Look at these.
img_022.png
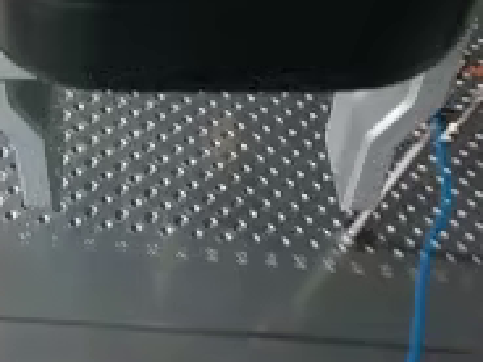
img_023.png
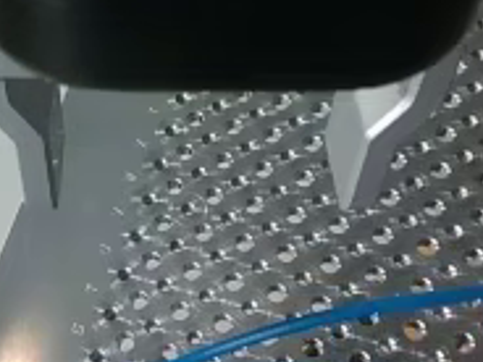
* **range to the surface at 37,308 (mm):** 365
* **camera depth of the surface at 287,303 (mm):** 367
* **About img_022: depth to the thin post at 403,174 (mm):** 612
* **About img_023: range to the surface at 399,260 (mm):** 379
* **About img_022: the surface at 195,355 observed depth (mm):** 466
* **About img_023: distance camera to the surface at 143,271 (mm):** 373
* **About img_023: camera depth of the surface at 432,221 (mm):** 385
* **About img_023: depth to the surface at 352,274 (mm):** 373
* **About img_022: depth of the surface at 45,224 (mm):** 486
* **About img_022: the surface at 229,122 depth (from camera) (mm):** 591
